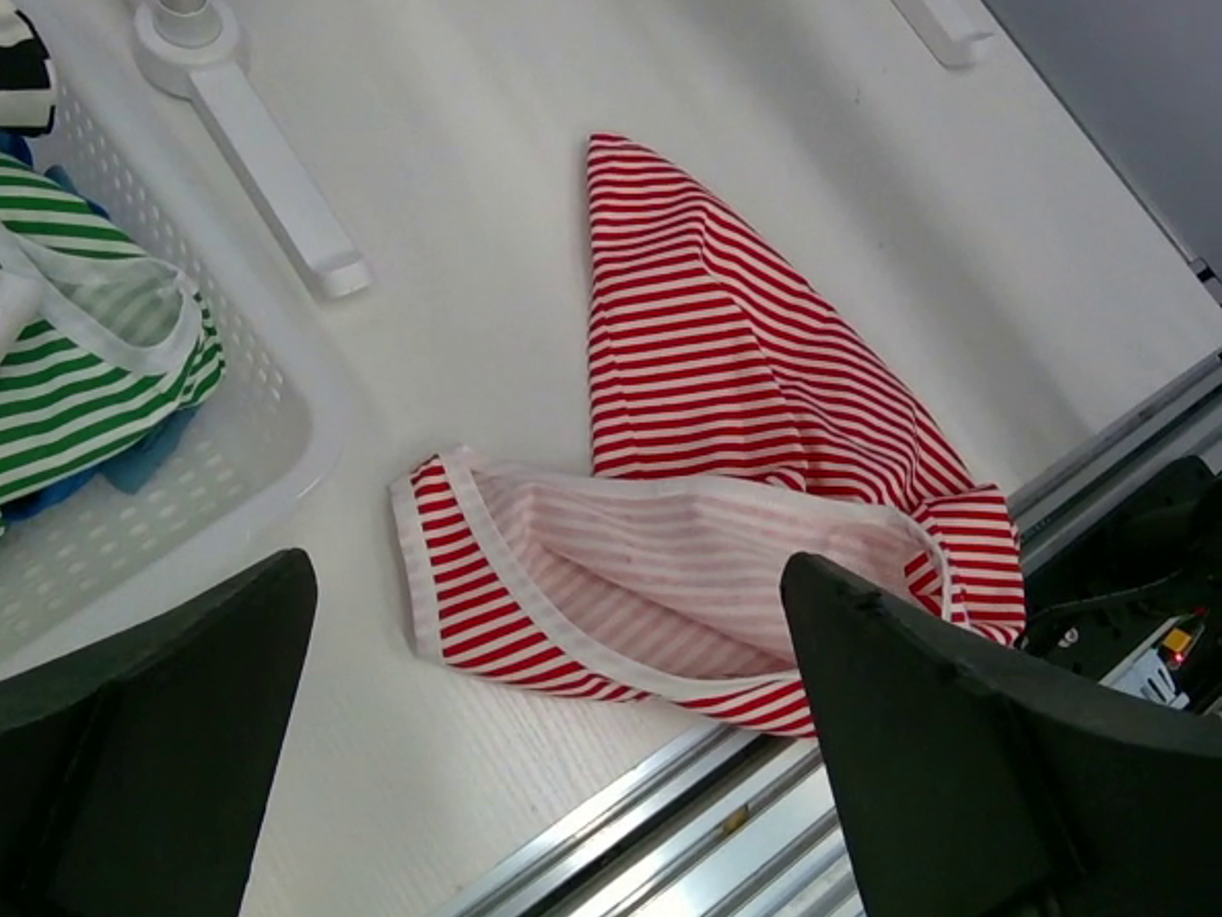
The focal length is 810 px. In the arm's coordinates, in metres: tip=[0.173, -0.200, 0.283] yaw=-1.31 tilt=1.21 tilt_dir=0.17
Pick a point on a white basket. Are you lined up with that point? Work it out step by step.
White basket: at (106, 561)
Where the gripper would land if lowered vertically: (436, 677)
Error right in the image ≈ -0.162 m
Error up in the image ≈ 0.049 m
Image right, in the arm's axes = (cos(yaw), sin(yaw)) = (cos(-1.31), sin(-1.31)) = (0.258, -0.966)
Image up, in the arm's axes = (-sin(yaw), cos(yaw)) = (0.966, 0.258)
Move = error right · image right + error up · image up = -0.162 · (0.258, -0.966) + 0.049 · (0.966, 0.258) = (0.006, 0.169) m
New position = tip + move = (0.173, -0.200) + (0.006, 0.169) = (0.179, -0.031) m
Distance to move = √(0.006² + 0.169²) = 0.169 m
Lined up (within 0.02 m)? 0.169 ≥ 0.02, so no
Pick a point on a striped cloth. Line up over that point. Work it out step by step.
Striped cloth: at (757, 439)
Where the gripper would land if lowered vertically: (436, 677)
Error right in the image ≈ 0.171 m
Error up in the image ≈ 0.133 m
Image right, in the arm's axes = (cos(yaw), sin(yaw)) = (cos(-1.31), sin(-1.31)) = (0.258, -0.966)
Image up, in the arm's axes = (-sin(yaw), cos(yaw)) = (0.966, 0.258)
Move = error right · image right + error up · image up = 0.171 · (0.258, -0.966) + 0.133 · (0.966, 0.258) = (0.173, -0.131) m
New position = tip + move = (0.173, -0.200) + (0.173, -0.131) = (0.346, -0.331) m
Distance to move = √(0.173² + (-0.131)²) = 0.217 m
Lined up already (within 0.02 m)? 0.217 ≥ 0.02, so no
